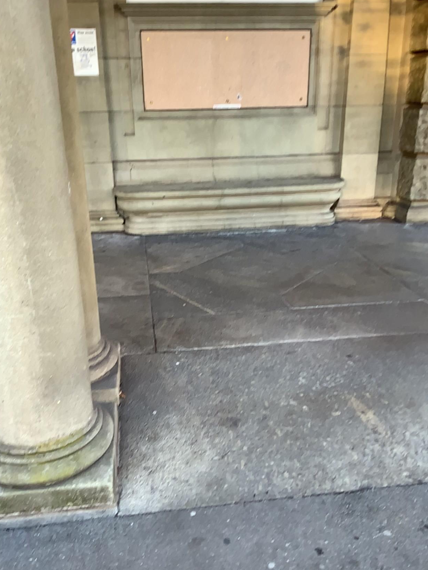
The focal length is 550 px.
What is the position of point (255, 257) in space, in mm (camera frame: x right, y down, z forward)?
(377, -249, 4929)

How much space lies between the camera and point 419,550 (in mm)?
1866

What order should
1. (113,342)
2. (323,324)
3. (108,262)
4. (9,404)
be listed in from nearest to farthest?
(9,404)
(113,342)
(323,324)
(108,262)

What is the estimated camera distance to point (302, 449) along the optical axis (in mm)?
2380

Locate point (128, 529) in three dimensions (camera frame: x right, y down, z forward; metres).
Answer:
(-0.31, 0.89, 1.97)

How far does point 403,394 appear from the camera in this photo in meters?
2.76

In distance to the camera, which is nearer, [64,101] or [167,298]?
[64,101]

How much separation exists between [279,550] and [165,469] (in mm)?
596

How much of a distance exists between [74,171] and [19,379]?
2.49 feet

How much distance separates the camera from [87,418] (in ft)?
7.03

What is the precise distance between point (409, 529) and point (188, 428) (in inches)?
40.0

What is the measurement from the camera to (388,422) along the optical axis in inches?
100

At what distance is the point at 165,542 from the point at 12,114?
1.51 metres

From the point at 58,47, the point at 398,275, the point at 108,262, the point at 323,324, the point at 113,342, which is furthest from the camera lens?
the point at 108,262

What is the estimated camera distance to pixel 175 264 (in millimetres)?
4737

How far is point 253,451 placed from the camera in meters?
2.37

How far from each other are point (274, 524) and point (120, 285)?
2.62m

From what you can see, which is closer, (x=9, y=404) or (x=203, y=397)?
(x=9, y=404)

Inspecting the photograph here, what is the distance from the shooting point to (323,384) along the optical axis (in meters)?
2.88

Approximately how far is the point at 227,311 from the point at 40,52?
2.36m

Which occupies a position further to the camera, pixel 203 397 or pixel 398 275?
pixel 398 275

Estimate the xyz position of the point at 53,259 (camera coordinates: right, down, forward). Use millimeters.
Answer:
(-548, -86, 1865)

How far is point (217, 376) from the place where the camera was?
296cm
